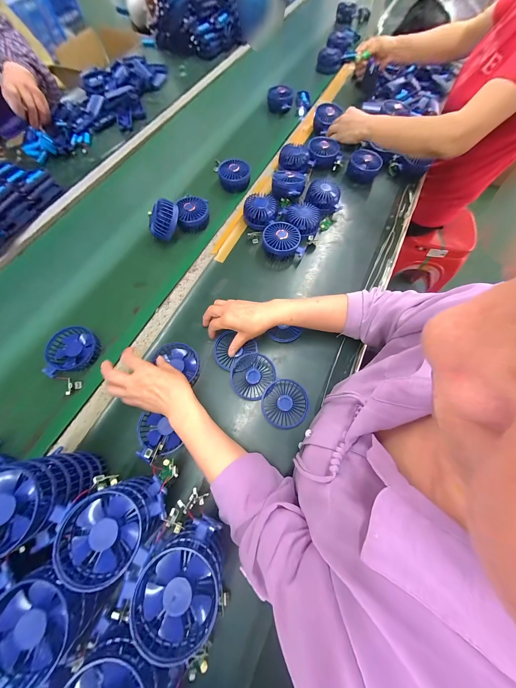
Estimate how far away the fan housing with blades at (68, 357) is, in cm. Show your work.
Opposite edges: (97, 337), (65, 394)
Actual size: about 13.1 cm
Apparent size = sqrt((97 - 65)^2 + (394 - 337)^2) = 65 px
Focal length: about 230 px
Depth = focal length * actual size / apparent size = 230 * 13.1 / 65 = 46.4 cm
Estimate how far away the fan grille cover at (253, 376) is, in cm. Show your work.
Opposite edges: (253, 353), (253, 401)
Actual size: about 9.6 cm
Apparent size = 401 - 353 = 48 px
Depth = focal length * actual size / apparent size = 230 * 9.6 / 48 = 46.0 cm
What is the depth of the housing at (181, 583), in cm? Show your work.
Opposite edges: (205, 517), (156, 667)
Actual size: about 18.8 cm
Apparent size = sqrt((205 - 156)^2 + (667 - 517)^2) = 158 px
Depth = focal length * actual size / apparent size = 230 * 18.8 / 158 = 27.4 cm
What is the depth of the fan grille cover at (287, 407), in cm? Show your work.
Opposite edges: (284, 379), (284, 429)
Actual size: about 9.8 cm
Apparent size = 429 - 379 = 50 px
Depth = focal length * actual size / apparent size = 230 * 9.8 / 50 = 45.1 cm
